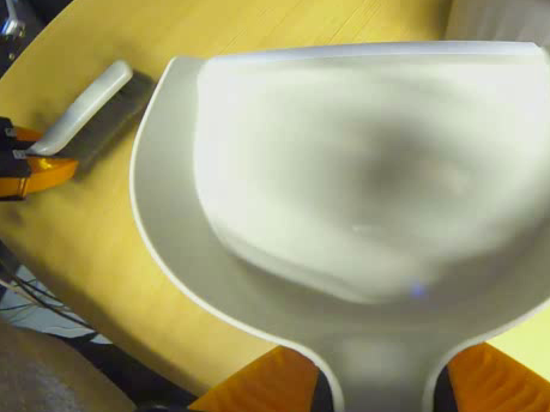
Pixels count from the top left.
(1) From where this photo was taken, how far away is the point at (68, 270)?
Solution: ~15.8 inches
(2) Guess how far the point at (275, 20) is from the lens.
Solution: ~17.4 inches
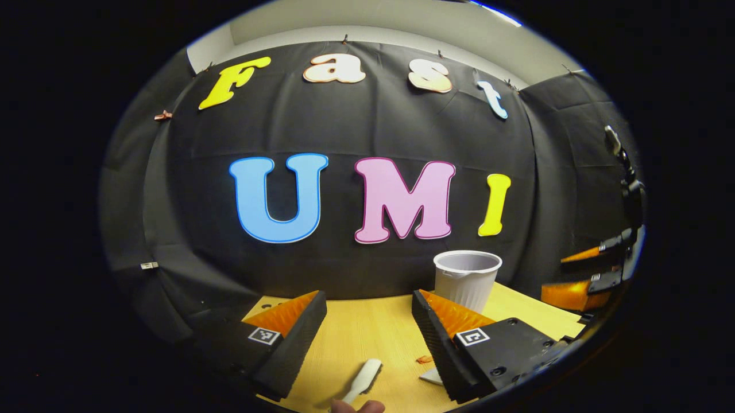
(3) From where this photo was taken, how far away is the point at (318, 80)?
Solution: ~17.0 inches
(4) Guess how far the point at (495, 139) is from the lens.
Solution: ~20.3 inches
